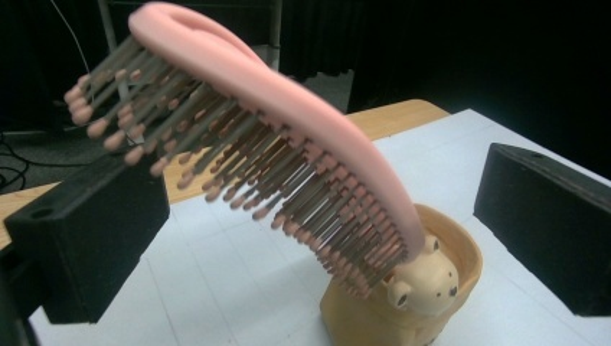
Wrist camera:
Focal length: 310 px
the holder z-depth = 12.9cm
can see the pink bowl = no
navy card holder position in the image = navy card holder not found
